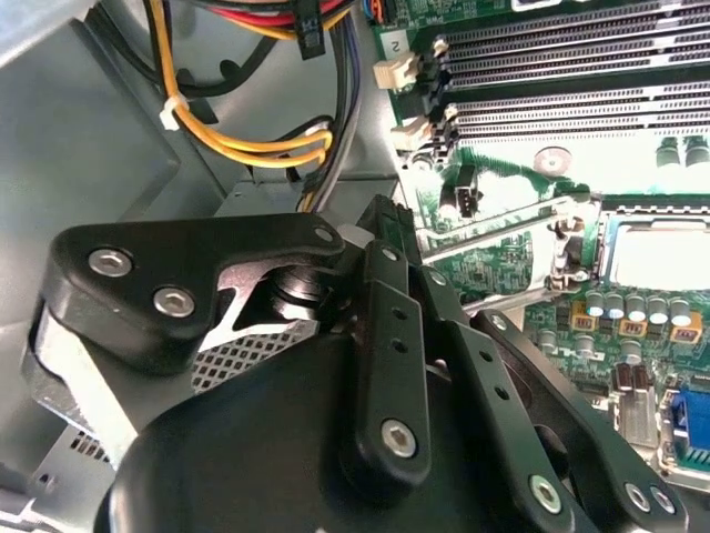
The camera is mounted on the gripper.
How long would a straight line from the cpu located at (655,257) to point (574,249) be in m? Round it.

0.03 m

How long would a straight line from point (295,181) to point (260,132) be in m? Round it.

0.03 m

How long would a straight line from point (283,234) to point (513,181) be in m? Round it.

0.09 m

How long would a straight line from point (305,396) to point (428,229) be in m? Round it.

0.13 m

